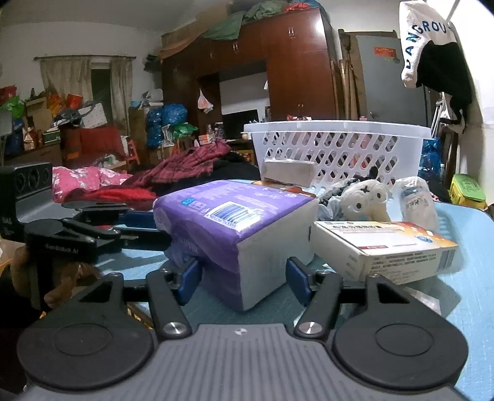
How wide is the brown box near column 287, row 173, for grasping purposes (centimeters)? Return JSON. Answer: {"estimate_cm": 3.2}
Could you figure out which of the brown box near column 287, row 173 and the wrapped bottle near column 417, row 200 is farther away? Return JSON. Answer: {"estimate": "brown box"}
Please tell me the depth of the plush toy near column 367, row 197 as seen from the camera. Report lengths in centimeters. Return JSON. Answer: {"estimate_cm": 18.7}
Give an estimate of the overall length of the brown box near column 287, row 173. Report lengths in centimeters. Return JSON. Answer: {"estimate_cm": 6.7}
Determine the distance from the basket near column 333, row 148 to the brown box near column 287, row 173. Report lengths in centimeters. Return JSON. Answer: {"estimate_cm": 6.9}
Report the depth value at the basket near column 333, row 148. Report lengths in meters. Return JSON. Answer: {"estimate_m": 0.272}
